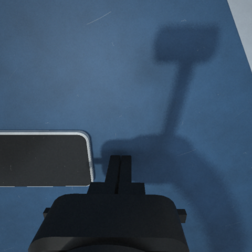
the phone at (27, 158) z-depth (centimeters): 18
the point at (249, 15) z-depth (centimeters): 81
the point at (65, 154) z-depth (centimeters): 18
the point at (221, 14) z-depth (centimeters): 13
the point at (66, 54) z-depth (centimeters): 14
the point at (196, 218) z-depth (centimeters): 23
